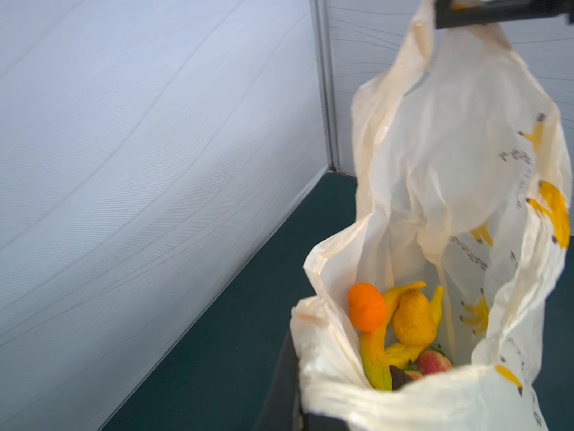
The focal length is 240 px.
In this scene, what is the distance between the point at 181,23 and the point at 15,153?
0.821ft

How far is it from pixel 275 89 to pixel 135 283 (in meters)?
0.44

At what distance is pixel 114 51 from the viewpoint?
0.30 metres

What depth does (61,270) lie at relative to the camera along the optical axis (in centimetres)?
32.3

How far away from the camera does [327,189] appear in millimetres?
739

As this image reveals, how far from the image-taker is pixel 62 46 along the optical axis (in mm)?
266

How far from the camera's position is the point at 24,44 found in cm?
24.7

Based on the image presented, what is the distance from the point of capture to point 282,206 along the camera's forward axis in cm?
67.4

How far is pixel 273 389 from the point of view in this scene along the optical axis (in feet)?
0.23

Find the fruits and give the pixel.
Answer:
[405,324]

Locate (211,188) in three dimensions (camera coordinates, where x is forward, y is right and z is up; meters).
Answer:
(0.471, -0.144, 0.050)

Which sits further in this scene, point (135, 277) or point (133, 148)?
point (135, 277)

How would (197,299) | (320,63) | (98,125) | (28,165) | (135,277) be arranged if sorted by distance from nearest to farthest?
1. (28,165)
2. (98,125)
3. (135,277)
4. (197,299)
5. (320,63)

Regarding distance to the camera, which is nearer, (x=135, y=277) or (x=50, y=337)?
(x=50, y=337)

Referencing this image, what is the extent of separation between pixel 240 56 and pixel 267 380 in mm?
543

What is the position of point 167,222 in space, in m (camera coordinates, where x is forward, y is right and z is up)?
(0.421, -0.201, -0.011)

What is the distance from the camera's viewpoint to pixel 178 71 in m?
0.36

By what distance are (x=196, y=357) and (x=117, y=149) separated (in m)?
0.38
